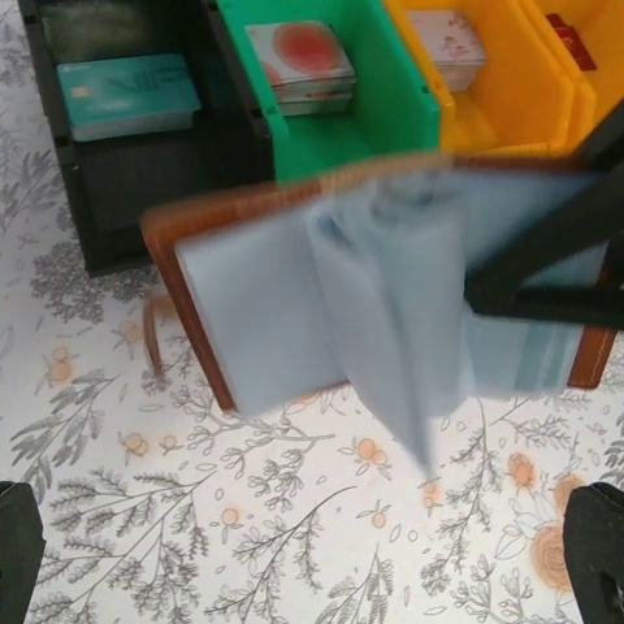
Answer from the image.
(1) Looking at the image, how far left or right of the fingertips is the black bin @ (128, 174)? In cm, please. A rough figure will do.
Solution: 12 left
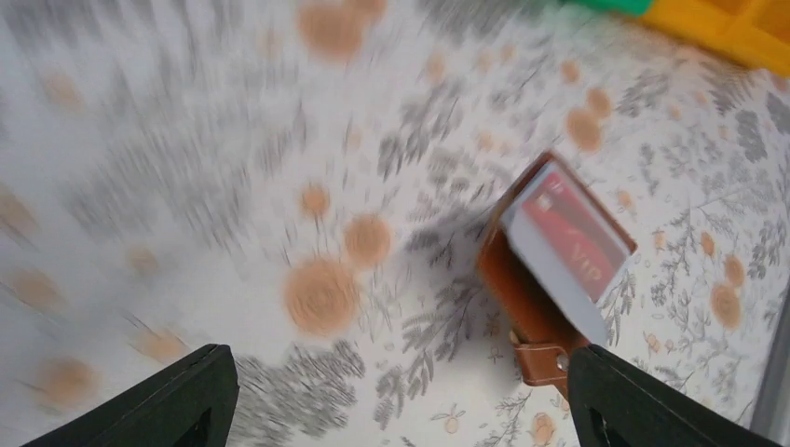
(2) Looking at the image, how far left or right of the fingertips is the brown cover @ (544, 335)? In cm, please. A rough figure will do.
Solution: 8 right
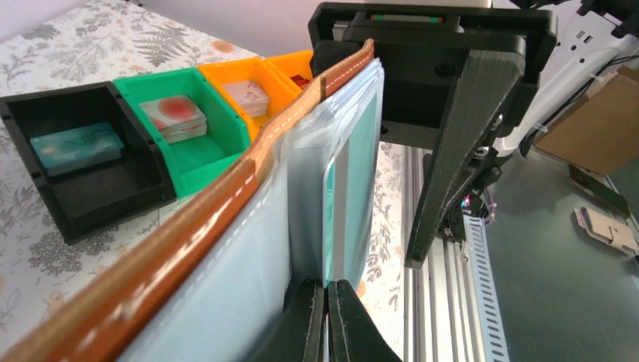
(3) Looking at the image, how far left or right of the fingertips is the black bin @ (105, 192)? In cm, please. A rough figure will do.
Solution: 28 left
